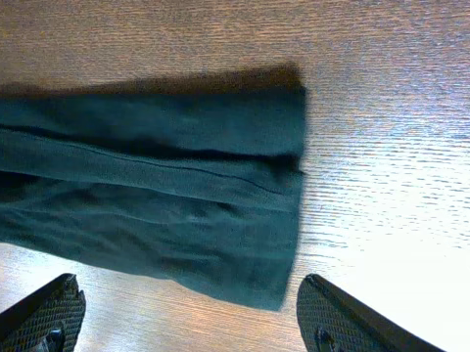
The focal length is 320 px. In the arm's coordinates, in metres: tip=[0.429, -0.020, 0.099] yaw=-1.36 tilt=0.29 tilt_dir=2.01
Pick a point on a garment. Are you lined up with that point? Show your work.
Garment: pixel (136, 184)
Spot straight below the gripper: (237, 161)
Gap right in the image: about -0.057 m
Gap up in the image: about -0.019 m
Image right, in the arm's axes = (cos(yaw), sin(yaw)) = (cos(-1.36), sin(-1.36)) = (0.209, -0.978)
Image up, in the arm's axes = (-sin(yaw), cos(yaw)) = (0.978, 0.209)
Move = gap right * image right + gap up * image up = -0.057 * (0.209, -0.978) + (-0.019) * (0.978, 0.209) = (-0.030, 0.052) m
Goal = tip + move = (0.429, -0.020) + (-0.030, 0.052) = (0.399, 0.032) m
Length of the move = sqrt((-0.030)^2 + 0.052^2) = 0.060 m
Lined up (within 0.02 m)? 0.060 >= 0.02, so no
